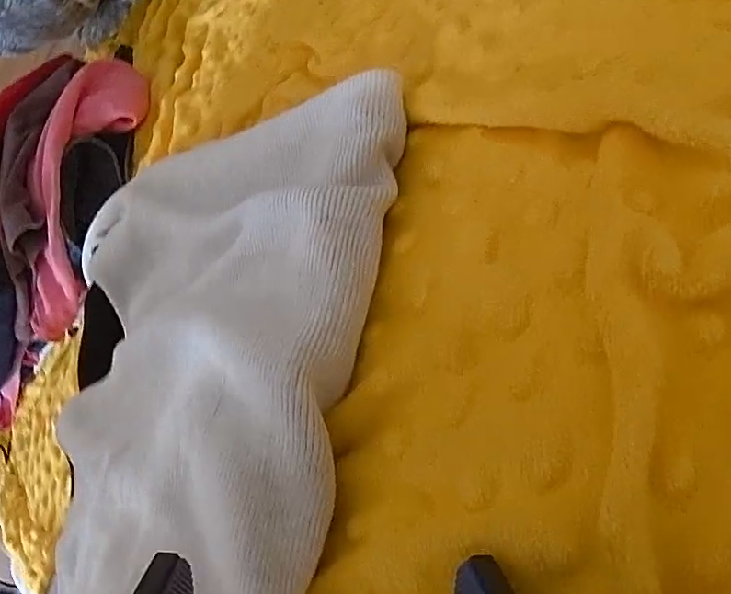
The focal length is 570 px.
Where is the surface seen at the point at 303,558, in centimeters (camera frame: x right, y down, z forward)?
(-1.5, 6.5, 13.1)

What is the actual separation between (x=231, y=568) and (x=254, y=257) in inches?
3.62

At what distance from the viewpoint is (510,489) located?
109 millimetres

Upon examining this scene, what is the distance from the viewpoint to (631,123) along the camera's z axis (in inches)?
4.40

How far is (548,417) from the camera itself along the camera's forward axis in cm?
10.8

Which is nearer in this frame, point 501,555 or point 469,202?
point 501,555

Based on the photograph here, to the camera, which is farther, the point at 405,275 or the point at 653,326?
the point at 405,275

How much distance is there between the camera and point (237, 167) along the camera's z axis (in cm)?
20.8

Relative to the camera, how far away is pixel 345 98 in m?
0.177

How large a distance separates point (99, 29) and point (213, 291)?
21.65 inches

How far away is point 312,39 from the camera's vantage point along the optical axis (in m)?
0.226

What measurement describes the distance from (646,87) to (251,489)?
137 millimetres

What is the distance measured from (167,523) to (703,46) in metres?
0.189

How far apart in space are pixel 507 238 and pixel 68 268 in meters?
0.352

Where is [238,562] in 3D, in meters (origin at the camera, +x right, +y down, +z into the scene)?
(-0.032, 0.067, 0.129)

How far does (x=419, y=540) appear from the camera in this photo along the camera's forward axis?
120 mm

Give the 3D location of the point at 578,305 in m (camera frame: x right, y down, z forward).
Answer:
(0.043, 0.000, 0.110)

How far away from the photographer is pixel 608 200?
111 mm

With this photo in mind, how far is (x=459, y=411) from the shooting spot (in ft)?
0.411
